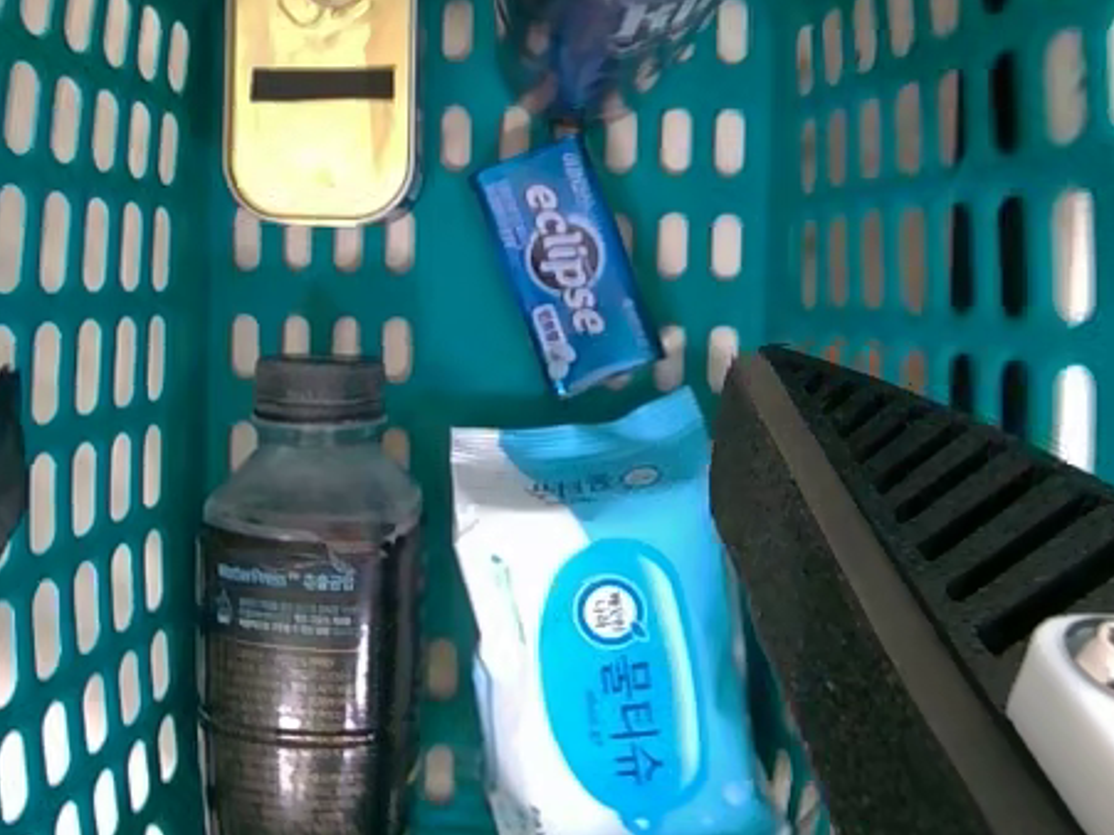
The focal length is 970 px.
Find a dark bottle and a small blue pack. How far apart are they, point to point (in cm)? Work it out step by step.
Dark bottle: pixel (312, 539), depth ≈ 26.3 cm
Small blue pack: pixel (564, 255), depth ≈ 30.0 cm
Offset in the image plane ≈ 10.8 cm
Depth offset = 30.0 - 26.3 = 3.7 cm
Total distance = √(offset in the image plane² + depth offset²) = √(10.8² + 3.7²) = 11.4 cm
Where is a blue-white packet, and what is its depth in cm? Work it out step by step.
Pixel: (613, 700)
Edge pixels: (476, 684), (739, 637)
Size in the image = √((739 - 476)² + (684 - 637)²) = 267 px
Actual size ≈ 7.7 cm
Distance = focal length × actual size / size in the image = 970 × 7.7 / 267 = 28.0 cm
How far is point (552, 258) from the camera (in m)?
0.30
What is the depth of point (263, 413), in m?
0.28
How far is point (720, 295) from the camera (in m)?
0.32
